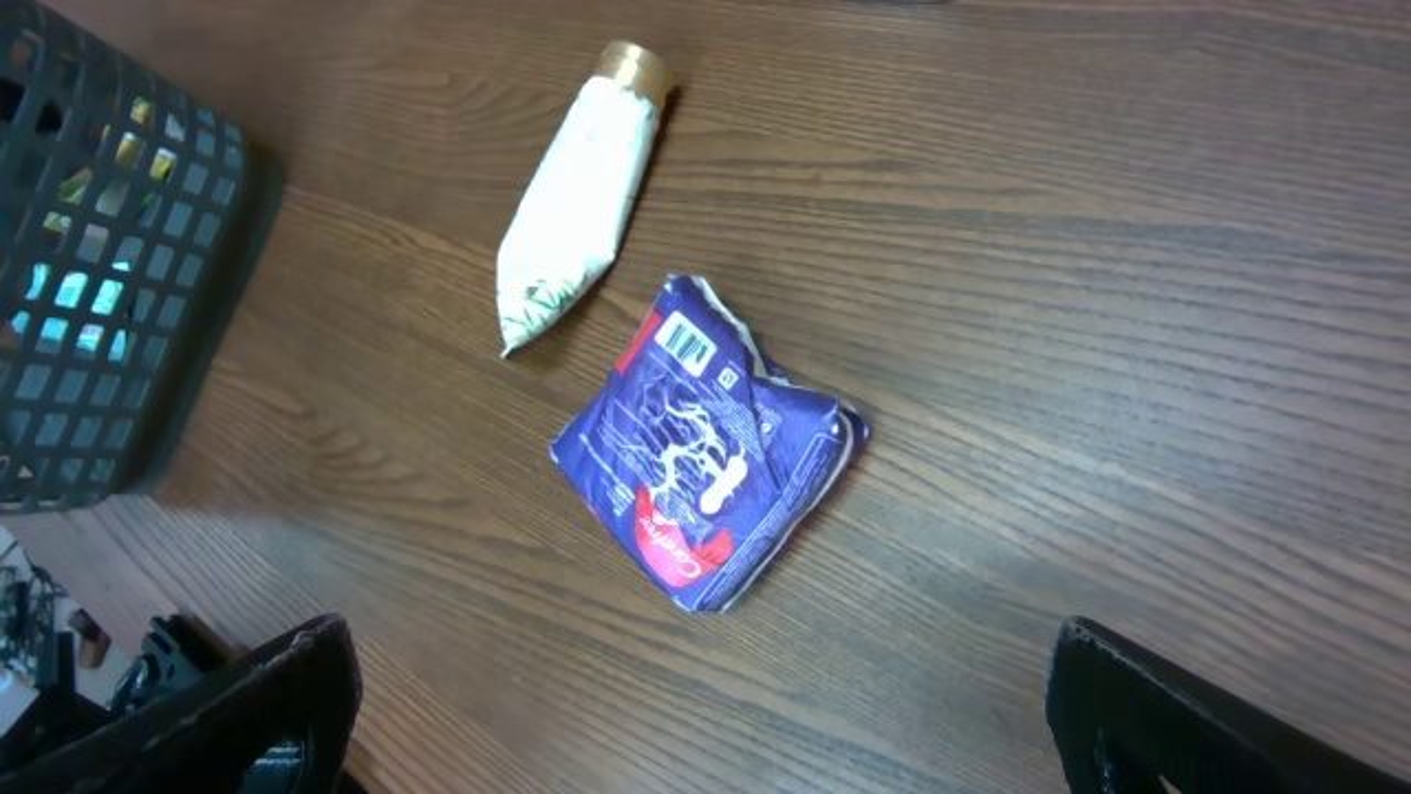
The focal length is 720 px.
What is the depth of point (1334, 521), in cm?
28.8
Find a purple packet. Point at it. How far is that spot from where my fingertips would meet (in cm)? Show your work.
Where the fingertips would meet: pixel (697, 655), depth: about 9.5 cm
Purple packet: pixel (708, 451), depth: about 34.3 cm
Forward = object depth - fingertip depth = 34.3 - 9.5 = 24.8 cm
Right of the fingertips: about 0.5 cm
Down from the fingertips: about -0.7 cm
Total distance = sqrt(forward^2 + right^2 + down^2) = sqrt(24.8^2 + 0.5^2 + (-0.7)^2) = 24.8 cm
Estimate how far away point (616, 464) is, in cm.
36.8
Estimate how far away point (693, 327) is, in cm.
35.9
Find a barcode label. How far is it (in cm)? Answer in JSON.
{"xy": [677, 338], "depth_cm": 36.1}
